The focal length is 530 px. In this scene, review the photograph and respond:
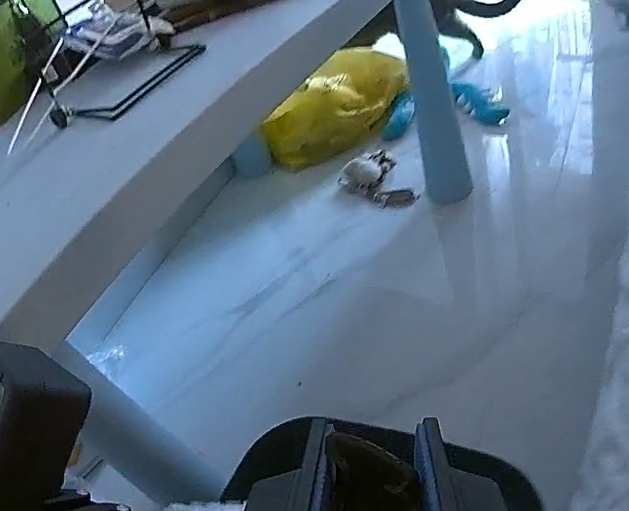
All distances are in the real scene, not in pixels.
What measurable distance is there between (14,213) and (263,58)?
0.241 metres

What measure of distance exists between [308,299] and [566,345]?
41.0 cm

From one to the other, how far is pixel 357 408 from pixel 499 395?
0.617 ft

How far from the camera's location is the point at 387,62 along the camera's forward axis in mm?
1125

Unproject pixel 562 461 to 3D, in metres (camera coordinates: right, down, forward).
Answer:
(0.287, 0.239, 0.532)

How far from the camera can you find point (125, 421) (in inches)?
15.00

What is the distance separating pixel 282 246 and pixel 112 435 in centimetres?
62.1

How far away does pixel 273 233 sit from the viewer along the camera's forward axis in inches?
39.43

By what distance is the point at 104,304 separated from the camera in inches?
37.09

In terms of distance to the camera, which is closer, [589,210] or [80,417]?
[80,417]

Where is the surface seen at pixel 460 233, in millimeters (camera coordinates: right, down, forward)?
(240, -38, 847)

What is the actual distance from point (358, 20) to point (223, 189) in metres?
0.699

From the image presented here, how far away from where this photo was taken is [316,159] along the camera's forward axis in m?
1.117

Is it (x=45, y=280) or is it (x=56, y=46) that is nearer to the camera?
(x=45, y=280)

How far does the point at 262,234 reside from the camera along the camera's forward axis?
1.007 meters

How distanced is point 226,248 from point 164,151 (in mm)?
660

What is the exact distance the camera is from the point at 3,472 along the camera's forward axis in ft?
0.428

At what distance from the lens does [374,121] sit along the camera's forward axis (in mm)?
1106

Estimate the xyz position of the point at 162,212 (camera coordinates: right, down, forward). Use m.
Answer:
(-0.109, -0.032, 0.365)

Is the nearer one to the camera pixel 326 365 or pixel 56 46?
pixel 56 46

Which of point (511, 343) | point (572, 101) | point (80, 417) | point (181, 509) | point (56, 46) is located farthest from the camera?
point (572, 101)

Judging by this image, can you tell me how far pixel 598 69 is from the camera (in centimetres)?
109.8

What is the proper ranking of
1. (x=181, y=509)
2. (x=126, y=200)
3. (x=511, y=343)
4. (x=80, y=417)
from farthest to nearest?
(x=511, y=343) > (x=126, y=200) > (x=181, y=509) > (x=80, y=417)
